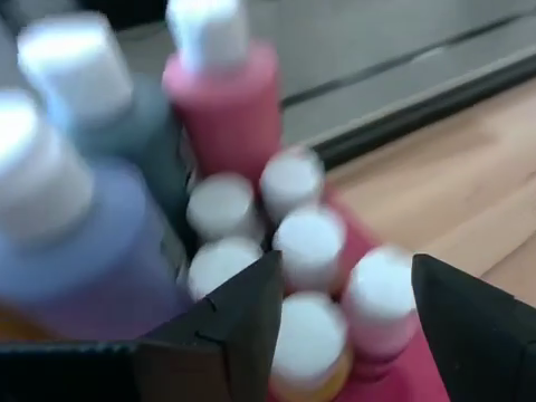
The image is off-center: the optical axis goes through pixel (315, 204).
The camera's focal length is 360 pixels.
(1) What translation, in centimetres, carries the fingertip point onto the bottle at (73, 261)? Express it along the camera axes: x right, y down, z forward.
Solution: (-7.5, -0.4, -1.3)
